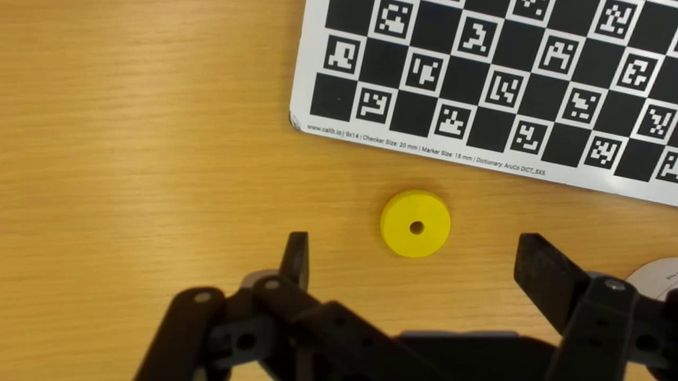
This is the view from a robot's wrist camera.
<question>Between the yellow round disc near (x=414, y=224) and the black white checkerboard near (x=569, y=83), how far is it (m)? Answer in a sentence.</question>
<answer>The distance from the black white checkerboard near (x=569, y=83) to the yellow round disc near (x=414, y=224) is 0.100 meters.</answer>
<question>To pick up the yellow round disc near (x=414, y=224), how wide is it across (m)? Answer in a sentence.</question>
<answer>The yellow round disc near (x=414, y=224) is approximately 0.036 meters in width.</answer>
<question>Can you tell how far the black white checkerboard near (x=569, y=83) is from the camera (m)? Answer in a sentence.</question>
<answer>As far as I can tell, the black white checkerboard near (x=569, y=83) is 0.184 meters from the camera.</answer>
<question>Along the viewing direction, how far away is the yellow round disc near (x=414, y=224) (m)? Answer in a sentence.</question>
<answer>The depth of the yellow round disc near (x=414, y=224) is 0.205 meters.</answer>
